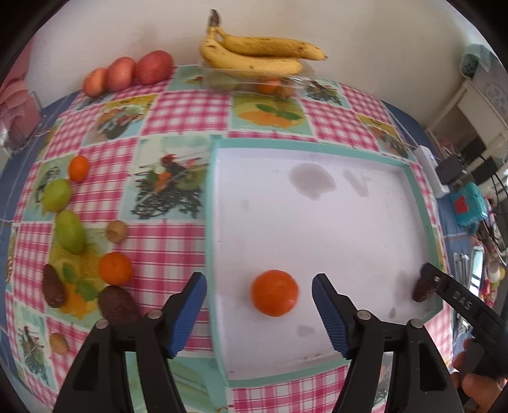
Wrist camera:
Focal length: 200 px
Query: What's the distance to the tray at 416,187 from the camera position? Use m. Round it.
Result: 0.22 m
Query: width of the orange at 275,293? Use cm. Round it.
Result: 4 cm
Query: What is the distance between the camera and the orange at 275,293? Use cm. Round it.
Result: 14 cm
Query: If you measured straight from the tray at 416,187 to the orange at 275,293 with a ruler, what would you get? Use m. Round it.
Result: 0.26 m
